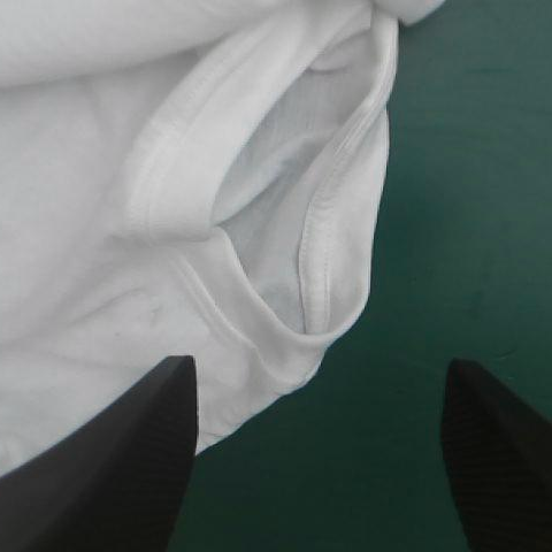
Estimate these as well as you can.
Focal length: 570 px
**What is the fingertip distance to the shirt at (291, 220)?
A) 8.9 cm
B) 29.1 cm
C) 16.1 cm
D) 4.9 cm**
A

